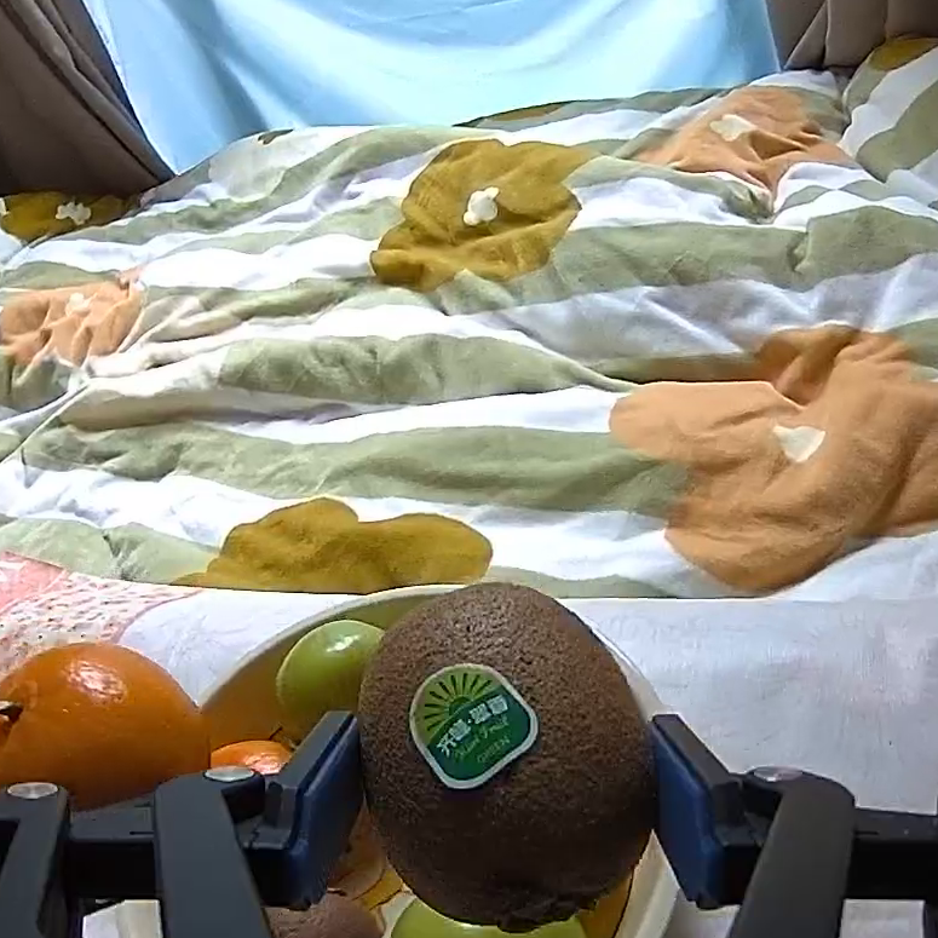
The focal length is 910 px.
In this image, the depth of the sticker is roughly 12cm.
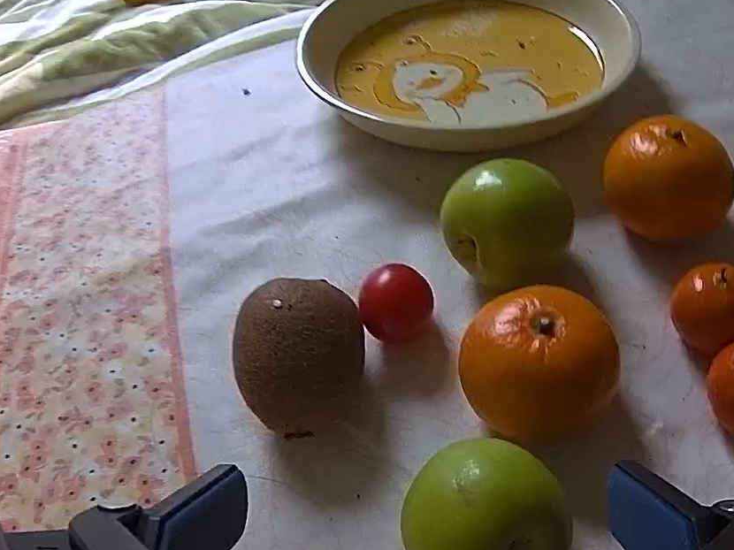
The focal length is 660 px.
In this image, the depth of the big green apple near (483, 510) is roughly 19cm.
